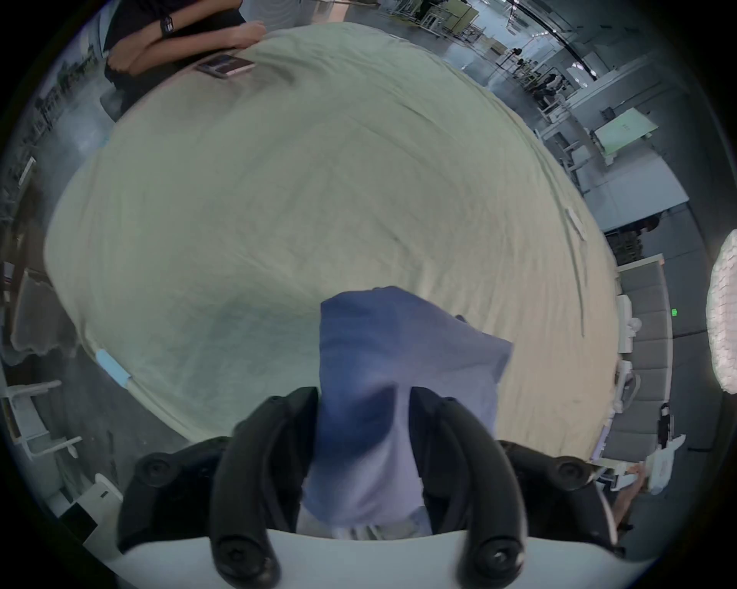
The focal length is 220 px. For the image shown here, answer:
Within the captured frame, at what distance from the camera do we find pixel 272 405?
8.0cm

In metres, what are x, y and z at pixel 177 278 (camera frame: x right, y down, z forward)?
(-0.182, -0.016, 0.156)

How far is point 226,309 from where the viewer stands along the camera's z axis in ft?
0.55

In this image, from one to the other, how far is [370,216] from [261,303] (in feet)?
0.48

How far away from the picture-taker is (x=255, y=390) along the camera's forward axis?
16.3 cm

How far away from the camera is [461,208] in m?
0.29

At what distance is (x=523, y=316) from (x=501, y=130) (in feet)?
1.80

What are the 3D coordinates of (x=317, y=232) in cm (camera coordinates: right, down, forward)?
(-5.2, -6.4, 21.1)

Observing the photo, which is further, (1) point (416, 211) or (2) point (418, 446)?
(1) point (416, 211)

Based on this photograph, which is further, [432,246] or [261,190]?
[432,246]

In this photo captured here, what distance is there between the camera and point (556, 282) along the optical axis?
35.1 cm

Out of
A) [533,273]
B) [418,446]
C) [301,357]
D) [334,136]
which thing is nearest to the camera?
[418,446]

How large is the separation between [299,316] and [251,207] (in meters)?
0.12

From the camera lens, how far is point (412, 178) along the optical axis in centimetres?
26.8

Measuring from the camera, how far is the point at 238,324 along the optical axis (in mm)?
169

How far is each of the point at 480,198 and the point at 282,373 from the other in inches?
14.63

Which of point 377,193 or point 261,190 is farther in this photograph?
point 377,193

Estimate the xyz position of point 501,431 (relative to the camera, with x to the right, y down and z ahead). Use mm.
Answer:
(194, 200, 239)

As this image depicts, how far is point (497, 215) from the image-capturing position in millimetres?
314

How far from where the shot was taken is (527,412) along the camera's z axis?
0.861 ft

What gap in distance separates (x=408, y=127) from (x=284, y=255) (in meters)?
0.30

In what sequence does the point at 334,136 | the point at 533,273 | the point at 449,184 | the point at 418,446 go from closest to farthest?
the point at 418,446 < the point at 334,136 < the point at 449,184 < the point at 533,273

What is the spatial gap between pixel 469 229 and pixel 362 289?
0.19 metres
